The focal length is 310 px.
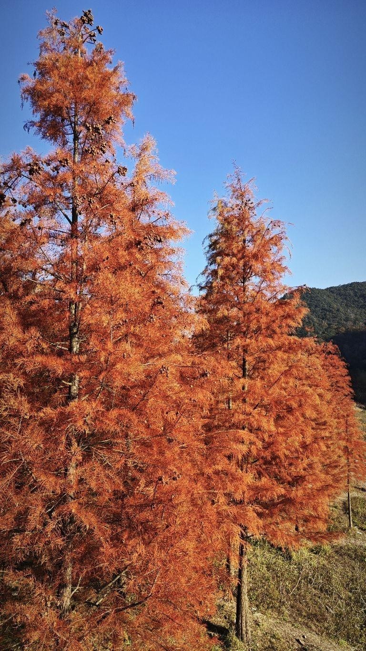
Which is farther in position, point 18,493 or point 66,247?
point 66,247

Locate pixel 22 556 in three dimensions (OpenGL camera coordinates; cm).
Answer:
(-223, -322, -425)

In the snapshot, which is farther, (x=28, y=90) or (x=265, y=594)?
(x=265, y=594)

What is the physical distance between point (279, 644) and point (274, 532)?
6207 millimetres

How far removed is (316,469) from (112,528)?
638cm

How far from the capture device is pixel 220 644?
9.27 meters

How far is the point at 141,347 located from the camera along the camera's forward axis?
5.24 metres

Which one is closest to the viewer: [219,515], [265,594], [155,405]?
[155,405]

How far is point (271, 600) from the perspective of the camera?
40.9ft

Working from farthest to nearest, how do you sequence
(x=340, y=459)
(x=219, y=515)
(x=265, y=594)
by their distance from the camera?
(x=340, y=459)
(x=265, y=594)
(x=219, y=515)

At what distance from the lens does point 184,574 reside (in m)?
4.62

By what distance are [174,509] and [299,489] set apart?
14.1 ft

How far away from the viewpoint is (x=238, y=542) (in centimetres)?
623

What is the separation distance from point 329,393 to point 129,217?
15.9m

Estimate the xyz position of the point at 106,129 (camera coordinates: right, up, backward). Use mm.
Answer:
(-1428, 3690, -5734)

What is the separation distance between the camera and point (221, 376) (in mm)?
7555

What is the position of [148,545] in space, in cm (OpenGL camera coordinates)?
(-48, -303, -421)

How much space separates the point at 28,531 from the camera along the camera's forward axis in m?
4.12

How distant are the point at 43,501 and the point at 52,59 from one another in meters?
6.93

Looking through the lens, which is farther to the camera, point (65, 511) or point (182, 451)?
point (182, 451)

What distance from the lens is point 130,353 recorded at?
4258mm

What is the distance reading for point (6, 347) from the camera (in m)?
4.32

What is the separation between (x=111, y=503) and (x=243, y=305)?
5500 mm
